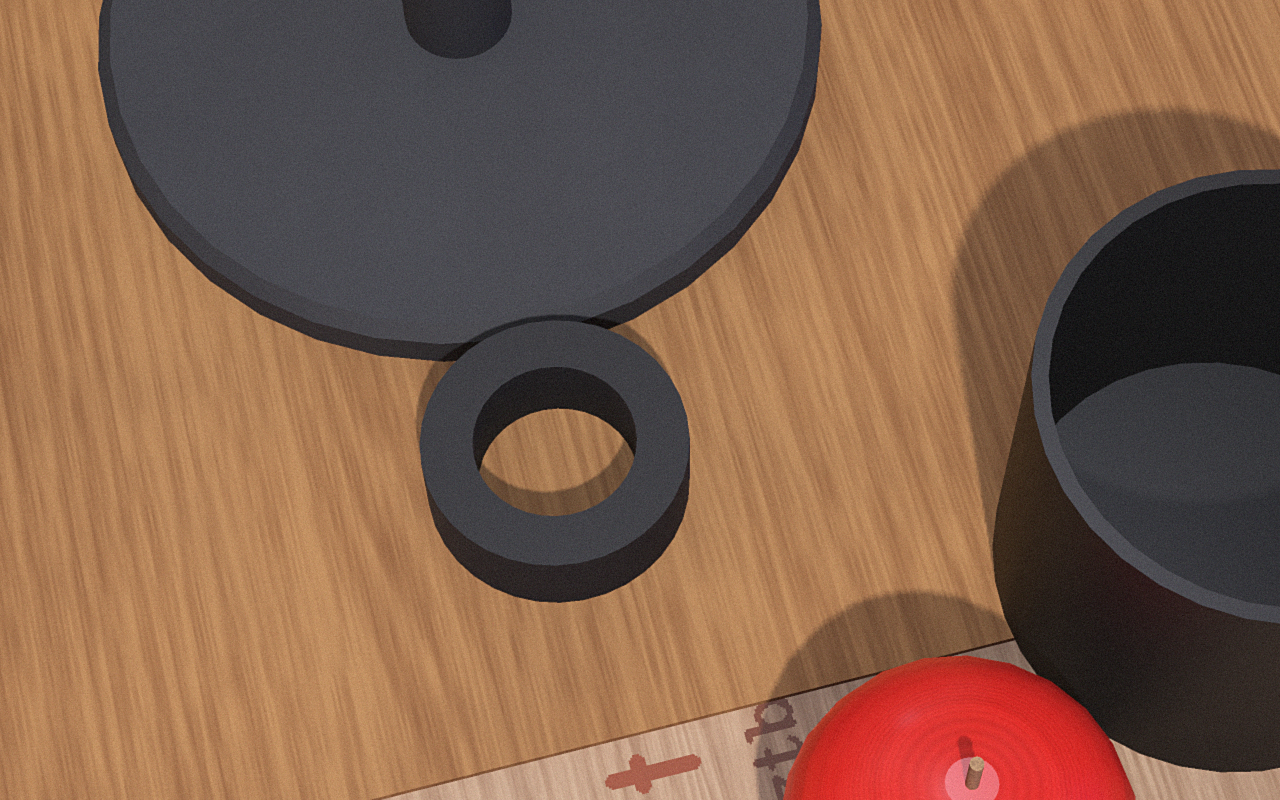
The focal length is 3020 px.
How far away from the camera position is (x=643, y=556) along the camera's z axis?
0.59 metres

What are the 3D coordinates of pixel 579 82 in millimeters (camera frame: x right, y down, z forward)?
(-13, -66, 628)

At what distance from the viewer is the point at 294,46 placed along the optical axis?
0.63 meters

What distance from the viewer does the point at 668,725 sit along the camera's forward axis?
0.58m

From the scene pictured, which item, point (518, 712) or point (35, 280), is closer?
point (518, 712)

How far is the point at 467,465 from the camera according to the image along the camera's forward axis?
0.58 metres

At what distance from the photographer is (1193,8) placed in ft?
2.13

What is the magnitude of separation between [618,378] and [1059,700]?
11.4 cm

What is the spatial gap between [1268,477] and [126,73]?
0.25 m

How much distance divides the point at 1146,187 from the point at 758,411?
9.7 cm

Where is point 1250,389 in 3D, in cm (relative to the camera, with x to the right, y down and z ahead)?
(12.2, -0.2, 60.5)

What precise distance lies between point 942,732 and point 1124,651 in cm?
4.3

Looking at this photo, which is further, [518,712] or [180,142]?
[180,142]

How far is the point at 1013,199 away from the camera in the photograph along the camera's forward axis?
0.63 metres

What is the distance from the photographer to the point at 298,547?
1.962 feet

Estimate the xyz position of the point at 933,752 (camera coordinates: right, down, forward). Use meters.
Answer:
(0.050, 0.060, 0.518)

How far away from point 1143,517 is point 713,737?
9.5cm

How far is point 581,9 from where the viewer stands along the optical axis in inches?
25.02

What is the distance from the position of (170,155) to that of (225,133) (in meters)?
0.01

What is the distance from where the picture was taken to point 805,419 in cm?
60.9
